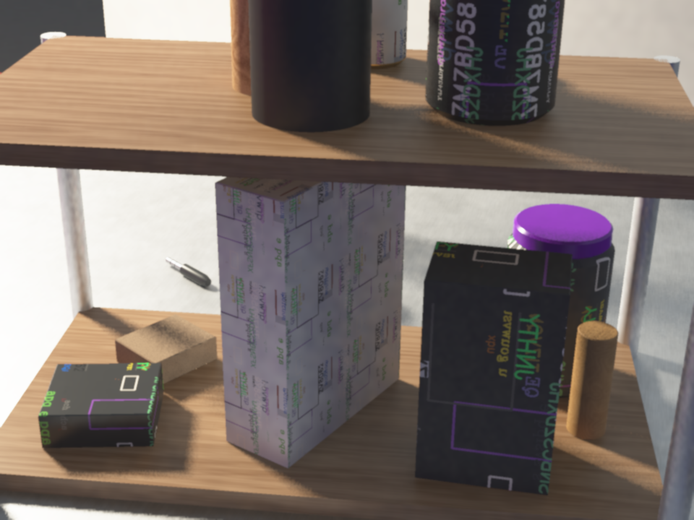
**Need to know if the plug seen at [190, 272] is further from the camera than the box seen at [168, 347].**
Yes

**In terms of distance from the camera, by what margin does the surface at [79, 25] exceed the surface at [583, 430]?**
365.0 cm

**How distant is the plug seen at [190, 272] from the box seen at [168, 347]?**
19.6 cm

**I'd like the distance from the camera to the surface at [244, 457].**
82.4 cm

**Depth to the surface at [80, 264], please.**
100.4 cm

